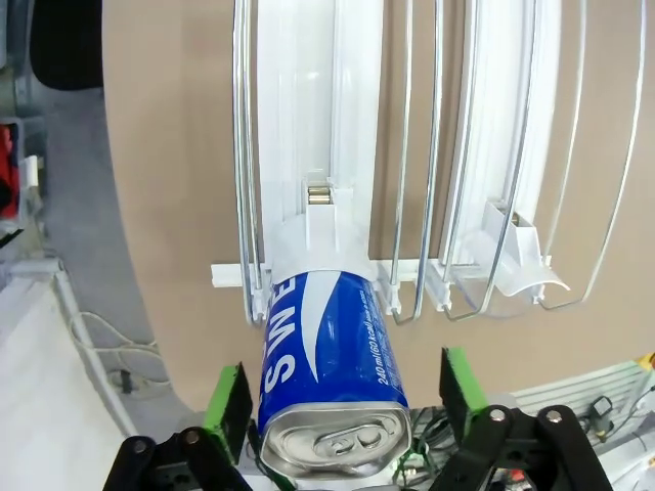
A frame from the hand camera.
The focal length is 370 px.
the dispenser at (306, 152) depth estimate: 19.8 cm
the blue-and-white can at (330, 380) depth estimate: 10.8 cm
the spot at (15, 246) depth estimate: 112.1 cm
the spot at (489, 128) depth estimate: 19.8 cm
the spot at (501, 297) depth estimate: 27.4 cm
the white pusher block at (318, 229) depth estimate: 17.3 cm
